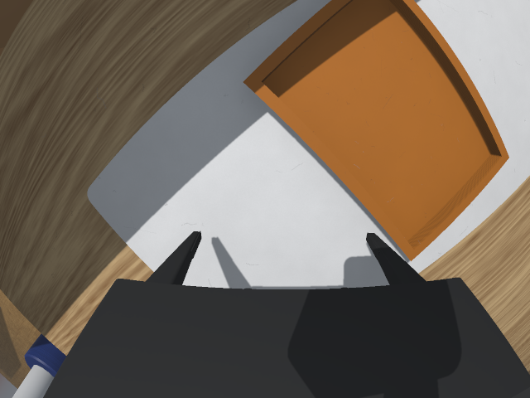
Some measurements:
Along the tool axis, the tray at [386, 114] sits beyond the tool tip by 2 cm.
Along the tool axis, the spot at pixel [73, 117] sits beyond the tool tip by 2 cm.
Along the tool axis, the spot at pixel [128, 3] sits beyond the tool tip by 3 cm.
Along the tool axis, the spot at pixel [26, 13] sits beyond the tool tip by 3 cm.
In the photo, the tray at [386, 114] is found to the right of the gripper.
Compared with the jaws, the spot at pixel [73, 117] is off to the left.
